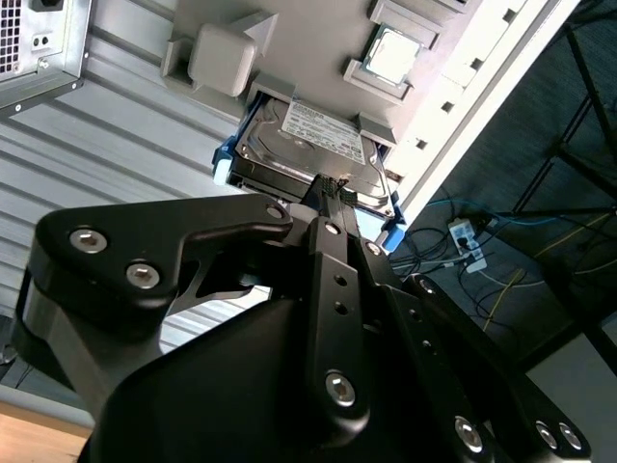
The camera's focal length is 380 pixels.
By my estimate, point 528,149 is 1177 mm from the camera.
The camera sees point 603,290 at a depth of 1409 mm.
Comparing how far point 352,47 and point 199,349 are from the camera, the farther is point 352,47.
The Euclidean distance from point 603,290 to point 352,47 measures 1579 mm.
Point 327,39 appears at a camera distance of 307 mm.
